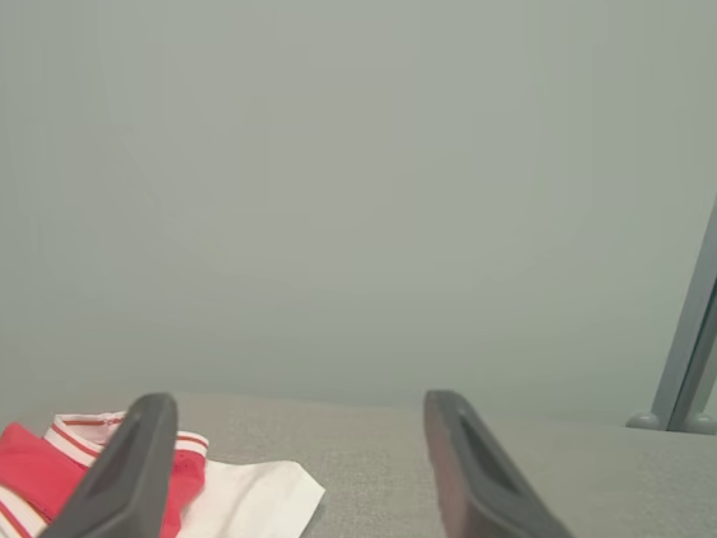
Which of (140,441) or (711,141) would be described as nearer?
(140,441)

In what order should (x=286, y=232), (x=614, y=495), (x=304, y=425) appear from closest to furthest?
(x=614, y=495)
(x=304, y=425)
(x=286, y=232)

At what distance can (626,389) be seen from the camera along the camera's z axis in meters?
0.791

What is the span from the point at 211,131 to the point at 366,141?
0.170 m

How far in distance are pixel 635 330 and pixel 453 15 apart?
0.414 meters

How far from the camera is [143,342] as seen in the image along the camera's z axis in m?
0.773

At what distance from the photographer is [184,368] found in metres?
0.785

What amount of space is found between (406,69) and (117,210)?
14.15 inches

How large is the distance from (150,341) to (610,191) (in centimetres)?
56.7

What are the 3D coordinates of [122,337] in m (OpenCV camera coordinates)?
(-0.297, 0.088, 0.771)

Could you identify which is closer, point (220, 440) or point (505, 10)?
point (220, 440)

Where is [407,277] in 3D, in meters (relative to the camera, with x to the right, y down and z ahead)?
(0.057, 0.013, 0.749)

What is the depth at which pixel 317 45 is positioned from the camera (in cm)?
67.3

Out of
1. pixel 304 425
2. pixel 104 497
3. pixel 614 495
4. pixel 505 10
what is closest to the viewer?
pixel 104 497

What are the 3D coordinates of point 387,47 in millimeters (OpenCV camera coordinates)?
(29, -226, 675)

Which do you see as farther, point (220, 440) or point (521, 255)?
point (521, 255)

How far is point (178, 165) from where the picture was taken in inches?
27.85

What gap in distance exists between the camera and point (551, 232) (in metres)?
0.732

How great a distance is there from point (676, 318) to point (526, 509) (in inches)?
30.37

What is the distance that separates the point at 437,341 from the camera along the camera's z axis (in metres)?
0.772

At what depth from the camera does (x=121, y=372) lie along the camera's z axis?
30.93 inches

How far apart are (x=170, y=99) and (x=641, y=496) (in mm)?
578

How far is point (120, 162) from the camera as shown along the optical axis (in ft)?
2.313
